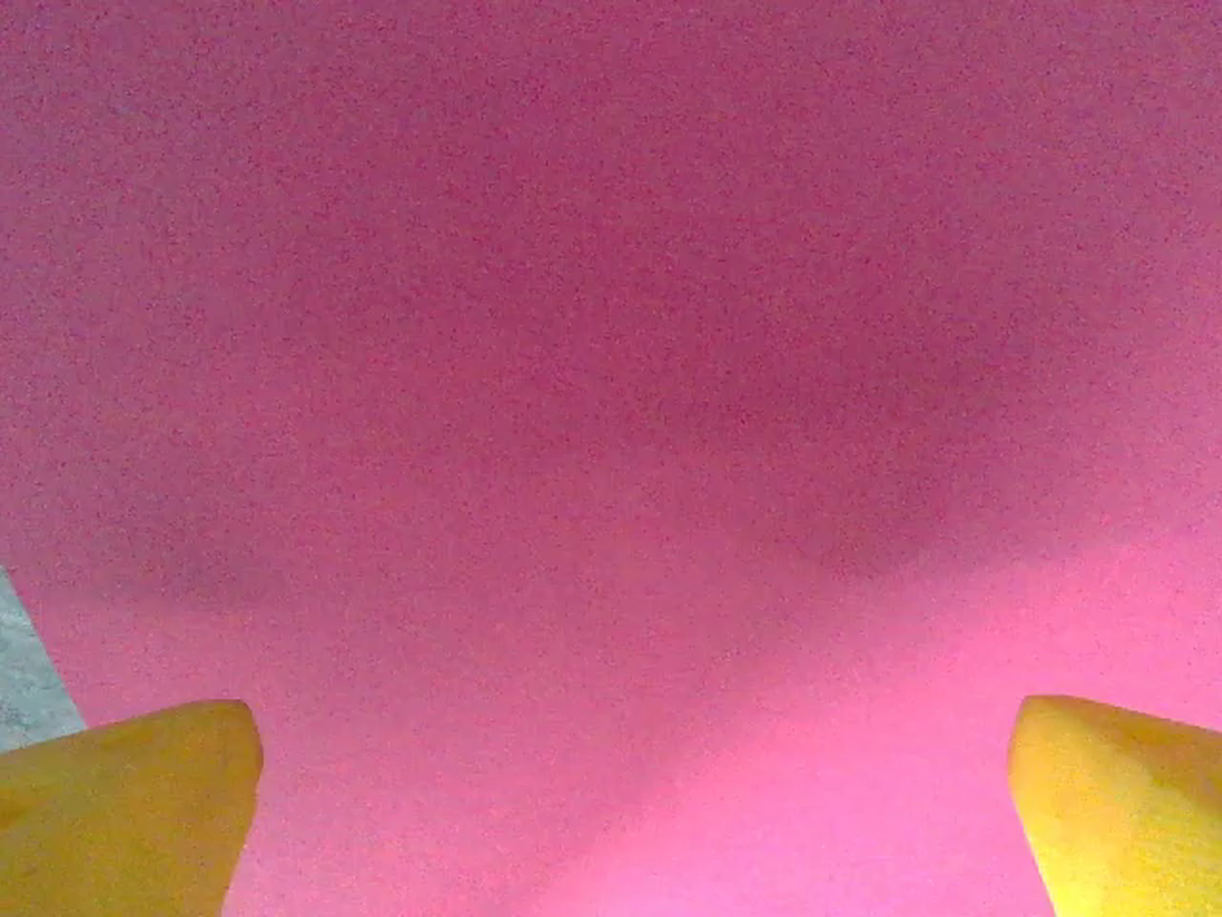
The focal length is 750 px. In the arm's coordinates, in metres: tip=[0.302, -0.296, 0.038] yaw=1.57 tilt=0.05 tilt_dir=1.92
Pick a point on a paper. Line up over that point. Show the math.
Paper: at (613, 383)
Where the gripper would land: (623, 634)
Offset right in the image ≈ -0.001 m
Offset up in the image ≈ 0.040 m
Image right, in the arm's axes = (cos(yaw), sin(yaw)) = (cos(1.57), sin(1.57)) = (0.001, 1.000)
Image up, in the arm's axes = (-sin(yaw), cos(yaw)) = (-1.000, 0.001)
Move = offset right × image right + offset up × image up = -0.001 × (0.001, 1.000) + 0.040 × (-1.000, 0.001) = (-0.040, -0.001) m
Goal = tip + move = (0.302, -0.296) + (-0.040, -0.001) = (0.262, -0.297) m
Length of the move = √((-0.040)² + (-0.001)²) = 0.040 m
Lined up already (within 0.02 m)? 0.040 ≥ 0.02, so no
